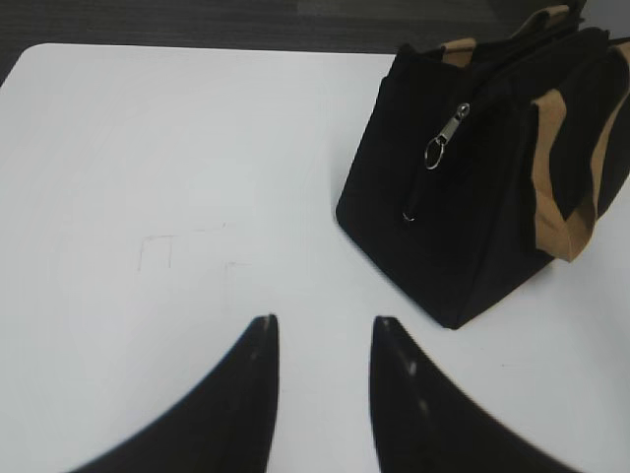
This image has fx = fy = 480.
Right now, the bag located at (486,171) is 0.225 m from the gripper tips.
